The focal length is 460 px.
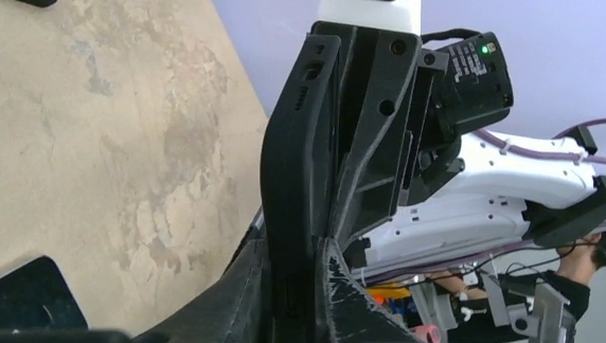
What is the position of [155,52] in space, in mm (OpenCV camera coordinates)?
(-175, -141, 544)

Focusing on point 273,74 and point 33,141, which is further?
point 273,74

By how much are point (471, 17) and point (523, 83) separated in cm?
13.9

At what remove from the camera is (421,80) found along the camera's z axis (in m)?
0.24

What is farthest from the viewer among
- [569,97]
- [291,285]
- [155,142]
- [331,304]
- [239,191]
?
[569,97]

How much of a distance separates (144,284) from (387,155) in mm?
287

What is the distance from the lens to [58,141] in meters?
0.38

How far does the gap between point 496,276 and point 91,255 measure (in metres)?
0.78

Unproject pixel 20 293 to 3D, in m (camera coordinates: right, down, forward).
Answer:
(-0.186, 0.081, 0.304)

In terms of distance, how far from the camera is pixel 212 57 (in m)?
0.68

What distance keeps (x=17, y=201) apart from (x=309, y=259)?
291mm

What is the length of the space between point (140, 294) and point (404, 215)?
0.30 m

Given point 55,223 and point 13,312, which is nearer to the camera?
point 13,312

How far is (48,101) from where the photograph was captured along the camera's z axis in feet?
1.24

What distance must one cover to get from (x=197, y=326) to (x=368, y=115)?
145 millimetres

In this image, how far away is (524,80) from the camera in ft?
2.37

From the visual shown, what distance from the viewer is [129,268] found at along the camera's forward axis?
15.97 inches

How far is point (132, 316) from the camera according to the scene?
0.39 meters

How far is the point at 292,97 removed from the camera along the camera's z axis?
13.2 centimetres

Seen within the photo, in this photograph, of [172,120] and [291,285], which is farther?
[172,120]

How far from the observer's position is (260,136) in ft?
2.47

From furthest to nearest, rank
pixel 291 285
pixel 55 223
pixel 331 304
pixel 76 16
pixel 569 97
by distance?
pixel 569 97
pixel 76 16
pixel 55 223
pixel 291 285
pixel 331 304

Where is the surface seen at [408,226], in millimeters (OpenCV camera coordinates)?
(125, 65, 537)
